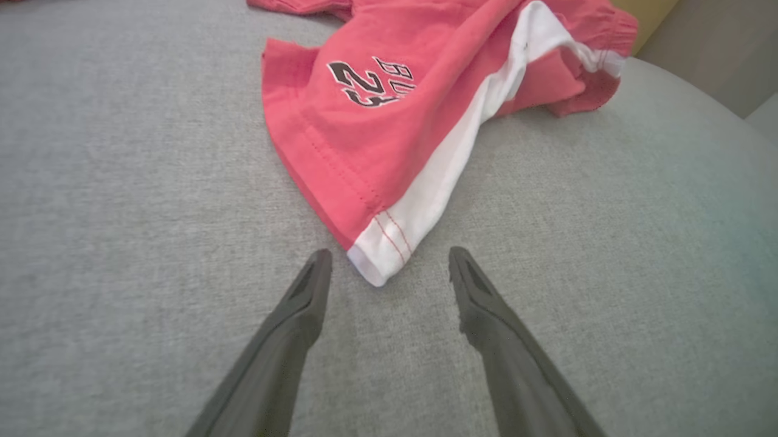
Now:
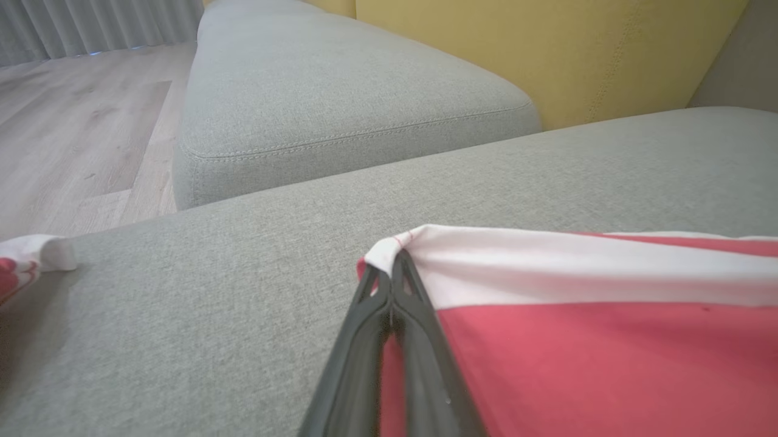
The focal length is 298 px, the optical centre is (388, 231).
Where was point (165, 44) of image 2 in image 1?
out of view
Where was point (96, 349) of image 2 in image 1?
out of view
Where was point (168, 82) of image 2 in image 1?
out of view
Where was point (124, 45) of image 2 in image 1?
out of view
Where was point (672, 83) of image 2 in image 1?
hidden
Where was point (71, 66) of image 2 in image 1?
out of view
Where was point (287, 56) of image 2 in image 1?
out of view
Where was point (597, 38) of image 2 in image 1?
out of view
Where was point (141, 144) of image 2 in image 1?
out of view
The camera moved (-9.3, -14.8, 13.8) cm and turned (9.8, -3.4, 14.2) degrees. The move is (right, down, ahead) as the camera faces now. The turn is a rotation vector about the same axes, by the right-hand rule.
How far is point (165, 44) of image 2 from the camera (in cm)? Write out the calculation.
Same point in image 1: out of view, so can't triangulate
Estimated depth ≈ 259.0 cm
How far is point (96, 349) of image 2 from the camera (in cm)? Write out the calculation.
Same point in image 1: out of view, so can't triangulate
Estimated depth ≈ 11.6 cm
